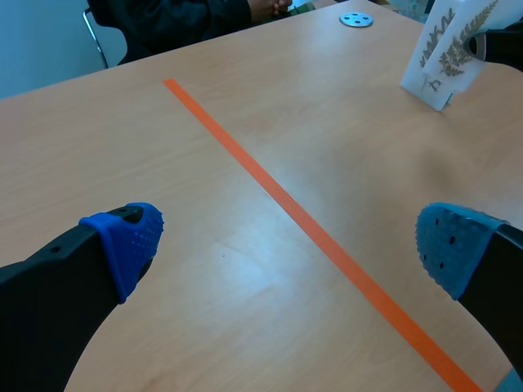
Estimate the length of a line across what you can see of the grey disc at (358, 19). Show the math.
Physical span ≈ 7.0 cm
Endpoints: (340, 17), (372, 21)
Span in pixels = √((372 − 340)² + (21 − 17)²) = 32 px
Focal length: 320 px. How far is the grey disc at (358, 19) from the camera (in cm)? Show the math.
Depth = focal length × physical span ÷ span in pixels = 320 × 7.0 ÷ 32 = 70.0 cm
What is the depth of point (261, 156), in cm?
42.6
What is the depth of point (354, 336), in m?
0.29
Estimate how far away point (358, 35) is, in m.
0.64
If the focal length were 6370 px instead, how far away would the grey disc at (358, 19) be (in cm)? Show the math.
Depth = focal length × physical span ÷ span in pixels = 6370 × 7.0 ÷ 32 = 1393.4 cm
